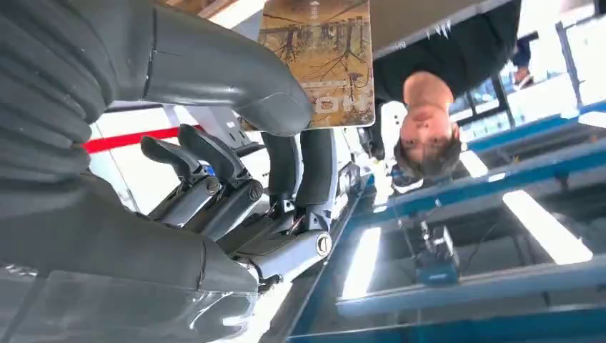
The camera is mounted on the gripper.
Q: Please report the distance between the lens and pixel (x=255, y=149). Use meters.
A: 1.79 m.
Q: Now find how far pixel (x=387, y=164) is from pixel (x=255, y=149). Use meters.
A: 1.15 m.
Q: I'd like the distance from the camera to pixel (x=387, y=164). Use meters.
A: 2.44 m.
